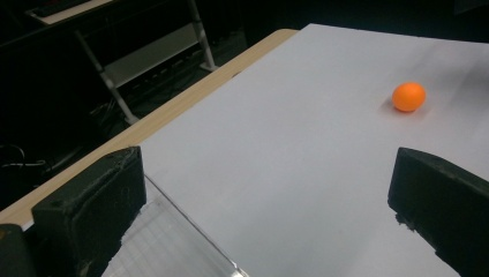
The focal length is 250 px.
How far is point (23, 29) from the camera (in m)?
1.026
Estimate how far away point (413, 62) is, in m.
0.439
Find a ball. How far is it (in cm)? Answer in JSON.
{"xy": [408, 97], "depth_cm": 33.4}
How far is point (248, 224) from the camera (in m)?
0.280
